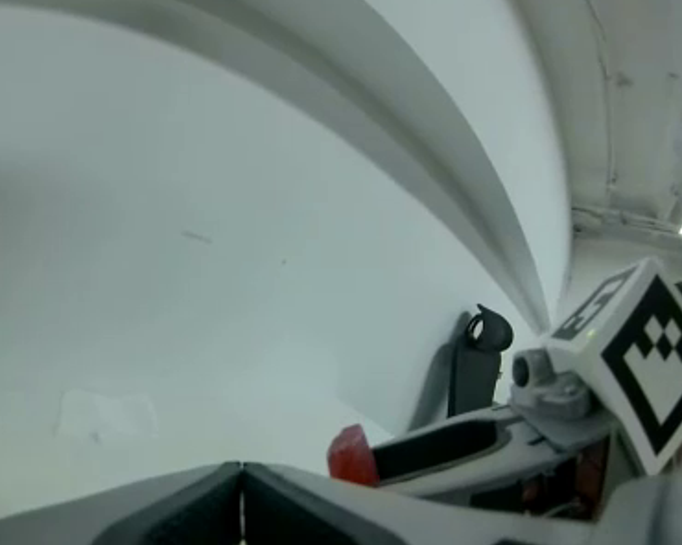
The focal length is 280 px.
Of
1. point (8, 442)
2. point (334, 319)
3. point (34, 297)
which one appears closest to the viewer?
point (8, 442)

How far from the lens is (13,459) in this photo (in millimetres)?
105

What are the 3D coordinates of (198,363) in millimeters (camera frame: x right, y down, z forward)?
(-231, 148, 397)

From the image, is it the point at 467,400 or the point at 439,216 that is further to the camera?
the point at 467,400

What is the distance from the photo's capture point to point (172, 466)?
0.751 ft

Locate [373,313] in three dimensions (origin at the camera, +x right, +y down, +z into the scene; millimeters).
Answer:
(83, 103, 718)

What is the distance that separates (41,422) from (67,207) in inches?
11.22

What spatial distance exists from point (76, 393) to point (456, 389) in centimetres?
110.5

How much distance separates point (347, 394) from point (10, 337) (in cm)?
72.5

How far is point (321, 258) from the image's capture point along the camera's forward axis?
568mm

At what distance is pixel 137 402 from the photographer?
304 millimetres

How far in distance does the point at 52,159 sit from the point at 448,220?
100.5 centimetres

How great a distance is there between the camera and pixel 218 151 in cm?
39.3

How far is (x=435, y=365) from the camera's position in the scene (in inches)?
42.37

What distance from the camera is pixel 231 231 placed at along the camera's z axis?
1.386 feet

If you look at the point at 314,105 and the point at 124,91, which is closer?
the point at 124,91

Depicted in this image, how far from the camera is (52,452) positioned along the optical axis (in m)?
0.146

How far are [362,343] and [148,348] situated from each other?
1.664ft

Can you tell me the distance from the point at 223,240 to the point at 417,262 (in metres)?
0.579

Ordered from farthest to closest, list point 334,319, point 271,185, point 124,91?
point 334,319
point 271,185
point 124,91

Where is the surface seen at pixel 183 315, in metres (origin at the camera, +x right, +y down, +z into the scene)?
(-0.239, 0.062, 0.375)

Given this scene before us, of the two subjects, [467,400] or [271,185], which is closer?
[271,185]

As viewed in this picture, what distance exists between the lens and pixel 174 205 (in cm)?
35.2
